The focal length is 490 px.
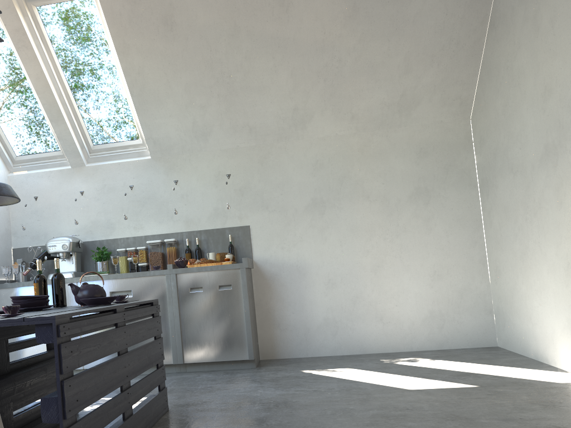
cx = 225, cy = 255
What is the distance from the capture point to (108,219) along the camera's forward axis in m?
5.64

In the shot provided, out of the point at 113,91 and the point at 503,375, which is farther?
the point at 113,91

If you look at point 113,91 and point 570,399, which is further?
point 113,91

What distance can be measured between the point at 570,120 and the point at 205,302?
10.8ft

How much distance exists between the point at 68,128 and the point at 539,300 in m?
4.83

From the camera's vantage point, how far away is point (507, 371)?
3827 millimetres

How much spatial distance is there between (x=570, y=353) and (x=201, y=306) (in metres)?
3.07

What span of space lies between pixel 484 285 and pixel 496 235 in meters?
0.57

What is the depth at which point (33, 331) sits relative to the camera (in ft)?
10.2

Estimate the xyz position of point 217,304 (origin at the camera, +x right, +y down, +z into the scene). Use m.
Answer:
(-0.09, 0.48, 4.86)

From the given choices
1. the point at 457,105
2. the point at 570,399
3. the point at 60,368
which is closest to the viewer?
the point at 60,368

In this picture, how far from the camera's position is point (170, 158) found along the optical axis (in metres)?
5.56

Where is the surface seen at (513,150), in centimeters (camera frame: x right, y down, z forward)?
(248, -91, 419)

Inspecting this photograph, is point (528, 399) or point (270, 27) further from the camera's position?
point (270, 27)

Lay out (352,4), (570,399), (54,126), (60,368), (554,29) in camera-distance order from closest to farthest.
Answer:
1. (60,368)
2. (570,399)
3. (554,29)
4. (352,4)
5. (54,126)

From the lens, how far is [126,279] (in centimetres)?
501

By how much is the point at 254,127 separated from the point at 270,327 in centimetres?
217

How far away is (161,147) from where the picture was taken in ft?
18.0

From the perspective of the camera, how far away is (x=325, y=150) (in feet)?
17.4

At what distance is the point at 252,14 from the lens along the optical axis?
14.6 feet

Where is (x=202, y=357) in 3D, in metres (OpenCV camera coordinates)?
(-0.24, 1.02, 4.86)

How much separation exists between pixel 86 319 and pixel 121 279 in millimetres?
2678

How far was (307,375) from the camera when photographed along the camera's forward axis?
14.0 ft
